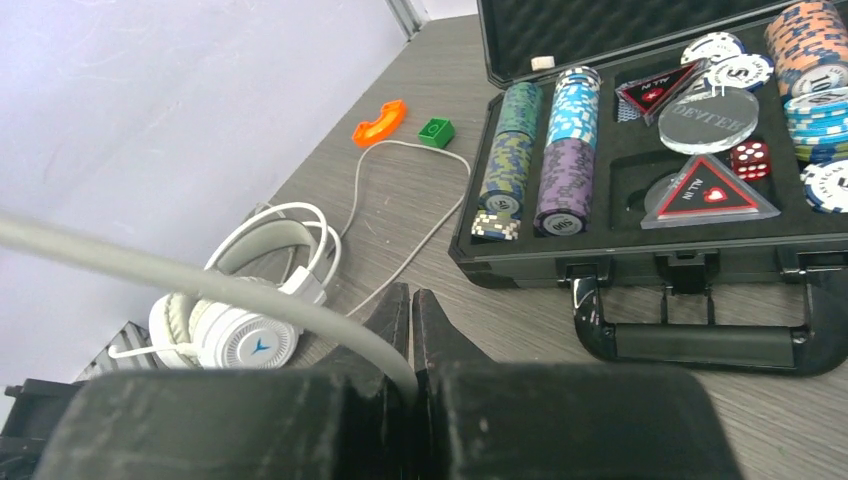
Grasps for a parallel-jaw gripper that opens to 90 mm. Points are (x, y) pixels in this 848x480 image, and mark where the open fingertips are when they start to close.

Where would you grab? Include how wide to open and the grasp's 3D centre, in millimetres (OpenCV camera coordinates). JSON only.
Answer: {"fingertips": [[411, 150], [469, 128]], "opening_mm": 80, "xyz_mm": [26, -130, 532]}

